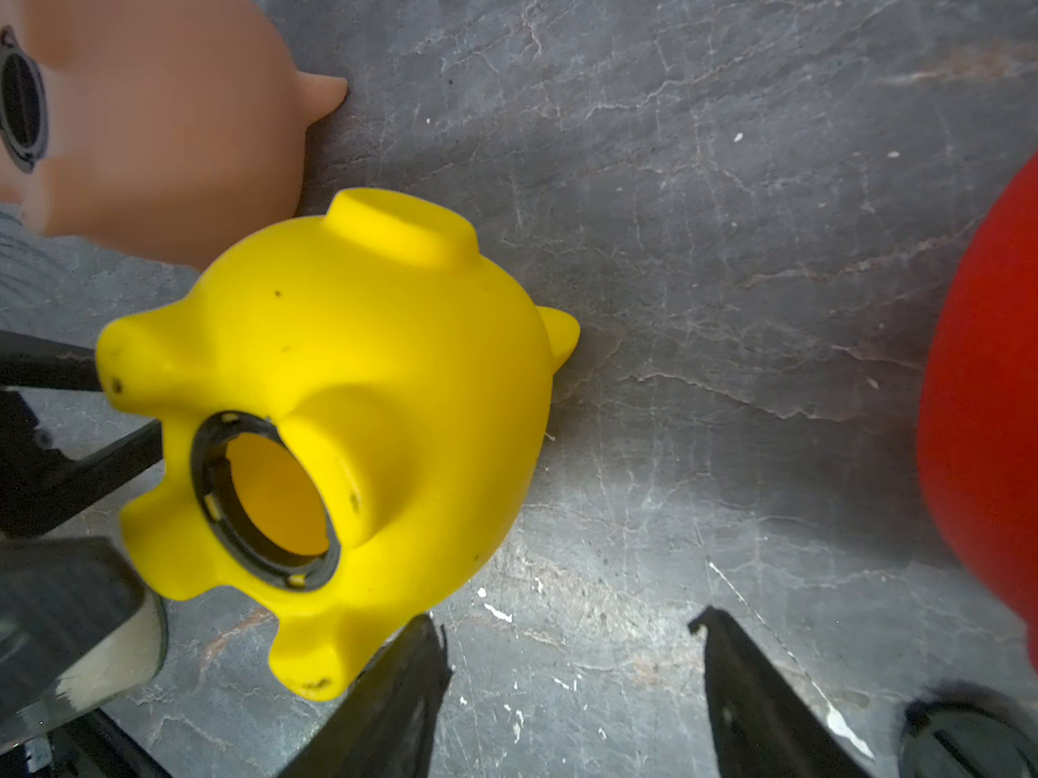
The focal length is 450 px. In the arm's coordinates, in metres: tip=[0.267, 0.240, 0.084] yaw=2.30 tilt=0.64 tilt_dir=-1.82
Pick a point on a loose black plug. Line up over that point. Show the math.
Loose black plug: at (965, 743)
Going straight down, the gripper lands at: (652, 539)
Gap right in the picture ≈ 0.089 m
Gap up in the picture ≈ -0.043 m
Picture right, in the arm's axes = (cos(yaw), sin(yaw)) = (cos(2.30), sin(2.30)) = (-0.666, 0.746)
Picture up, in the arm's axes = (-sin(yaw), cos(yaw)) = (-0.746, -0.666)
Move = gap right × picture right + gap up × picture up = 0.089 × (-0.666, 0.746) + (-0.043) × (-0.746, -0.666) = (-0.027, 0.095) m
Goal = tip + move = (0.267, 0.240) + (-0.027, 0.095) = (0.240, 0.335) m
Length of the move = √((-0.027)² + 0.095²) = 0.099 m
Lined up before moving (within 0.02 m)? 0.099 ≥ 0.02, so no
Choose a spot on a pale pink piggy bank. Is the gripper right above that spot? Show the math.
Pale pink piggy bank: at (146, 107)
Going straight down, the gripper lands at: (652, 539)
Gap right in the picture ≈ -0.157 m
Gap up in the picture ≈ 0.139 m
Picture right, in the arm's axes = (cos(yaw), sin(yaw)) = (cos(2.30), sin(2.30)) = (-0.666, 0.746)
Picture up, in the arm's axes = (-sin(yaw), cos(yaw)) = (-0.746, -0.666)
Move = gap right × picture right + gap up × picture up = -0.157 × (-0.666, 0.746) + 0.139 × (-0.746, -0.666) = (0.001, -0.210) m
Goal = tip + move = (0.267, 0.240) + (0.001, -0.210) = (0.268, 0.030) m
Length of the move = √(0.001² + (-0.210)²) = 0.210 m
Lined up (within 0.02 m)? 0.210 ≥ 0.02, so no
